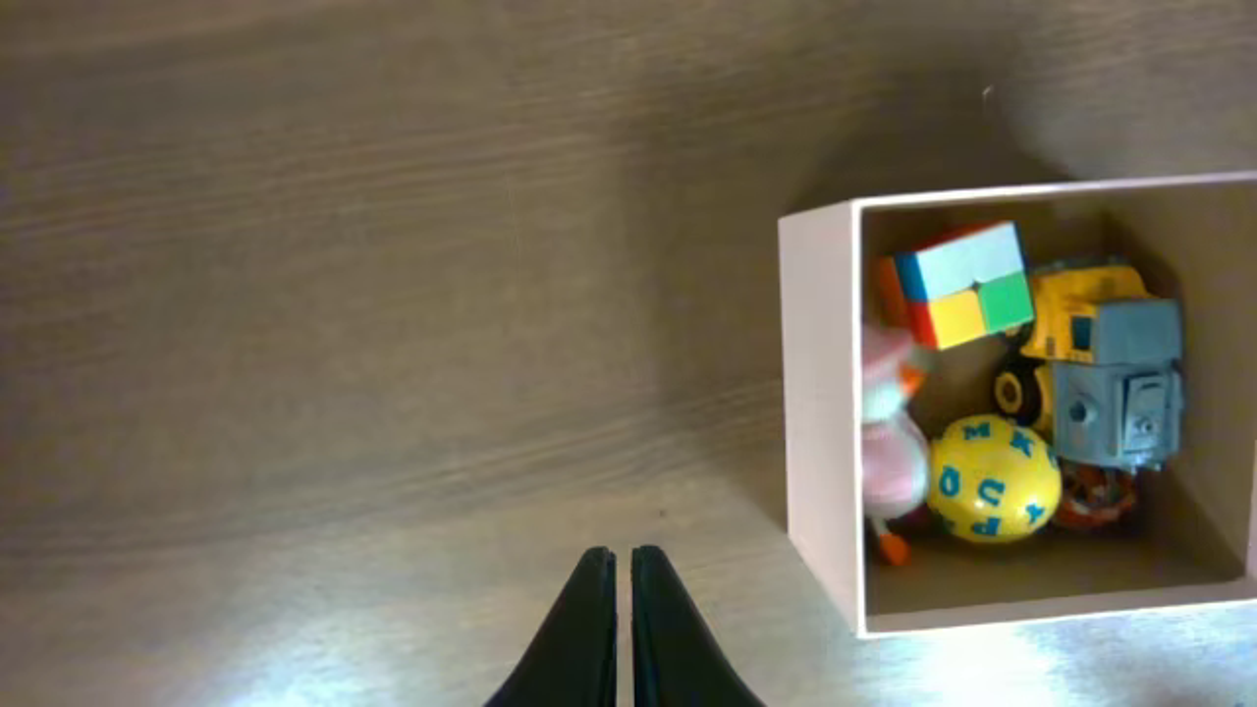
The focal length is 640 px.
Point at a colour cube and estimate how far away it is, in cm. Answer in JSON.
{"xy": [953, 283], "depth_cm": 30.1}
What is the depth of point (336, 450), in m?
0.355
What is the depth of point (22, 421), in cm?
34.5
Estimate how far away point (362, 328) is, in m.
0.345
